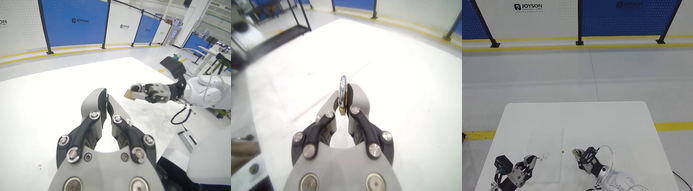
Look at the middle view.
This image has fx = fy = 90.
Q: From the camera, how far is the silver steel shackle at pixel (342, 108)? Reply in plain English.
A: Depth: 10.5 centimeters.
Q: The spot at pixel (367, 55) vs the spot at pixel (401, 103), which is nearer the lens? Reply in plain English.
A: It looks like the spot at pixel (401, 103) is nearer.
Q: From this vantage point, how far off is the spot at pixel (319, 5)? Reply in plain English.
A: About 258.1 centimeters from the camera.
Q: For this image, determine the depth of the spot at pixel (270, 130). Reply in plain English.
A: The depth is 19.8 centimeters.
